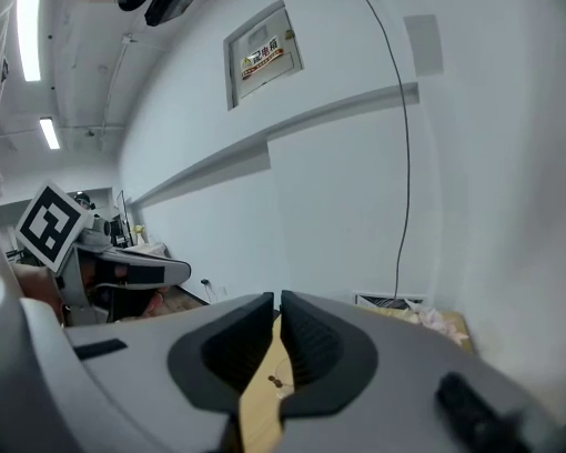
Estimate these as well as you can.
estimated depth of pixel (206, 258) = 1481 millimeters.
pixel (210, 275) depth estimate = 1552 millimeters.
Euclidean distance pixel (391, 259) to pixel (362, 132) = 485 millimeters.
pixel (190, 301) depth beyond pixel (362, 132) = 1560 millimeters.
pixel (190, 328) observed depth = 61 millimeters.
